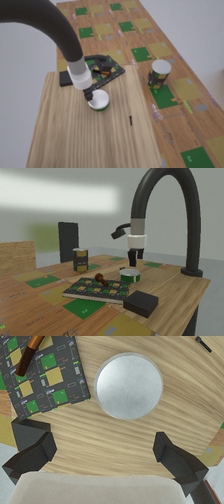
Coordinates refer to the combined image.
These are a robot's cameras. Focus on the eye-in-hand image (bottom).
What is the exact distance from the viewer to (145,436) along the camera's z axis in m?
0.213

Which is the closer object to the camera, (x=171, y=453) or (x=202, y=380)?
(x=171, y=453)

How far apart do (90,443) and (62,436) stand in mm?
53

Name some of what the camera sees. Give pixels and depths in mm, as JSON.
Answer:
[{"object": "can", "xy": [128, 386], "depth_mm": 137}, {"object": "box", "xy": [28, 431], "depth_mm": 175}, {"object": "book", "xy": [45, 371], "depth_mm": 144}, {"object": "bolt", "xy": [33, 348], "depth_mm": 110}]

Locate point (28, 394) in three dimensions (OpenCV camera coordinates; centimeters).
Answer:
(-12.6, -3.9, 15.6)

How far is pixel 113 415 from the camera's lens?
15.4 centimetres

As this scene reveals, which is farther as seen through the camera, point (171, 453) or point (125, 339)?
point (125, 339)

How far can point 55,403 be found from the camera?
0.166 meters

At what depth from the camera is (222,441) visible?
0.237 meters

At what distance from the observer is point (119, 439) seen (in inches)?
8.44

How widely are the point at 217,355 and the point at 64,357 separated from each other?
0.247 metres

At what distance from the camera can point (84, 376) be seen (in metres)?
0.158

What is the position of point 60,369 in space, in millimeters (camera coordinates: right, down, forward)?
(-67, -65, 145)

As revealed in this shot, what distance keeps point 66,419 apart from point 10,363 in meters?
0.132

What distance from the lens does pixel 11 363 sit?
132mm

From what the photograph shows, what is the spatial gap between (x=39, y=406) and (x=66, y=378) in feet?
0.202

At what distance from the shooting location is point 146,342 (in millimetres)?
142
